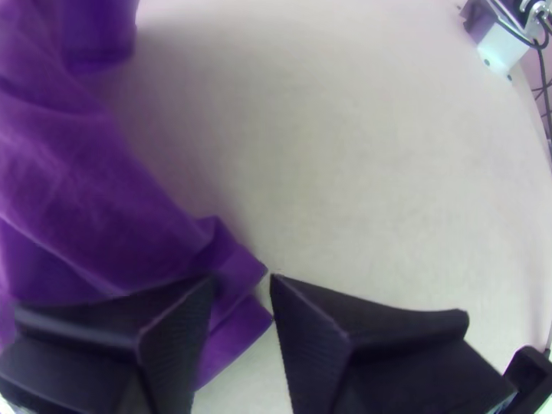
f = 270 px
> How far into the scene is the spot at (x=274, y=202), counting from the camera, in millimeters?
139
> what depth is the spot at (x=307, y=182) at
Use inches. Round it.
6
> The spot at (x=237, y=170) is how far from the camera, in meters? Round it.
0.14
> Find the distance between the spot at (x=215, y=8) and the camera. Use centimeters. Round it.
17
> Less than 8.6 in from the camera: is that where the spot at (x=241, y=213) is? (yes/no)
yes
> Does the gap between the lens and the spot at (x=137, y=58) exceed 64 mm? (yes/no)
yes
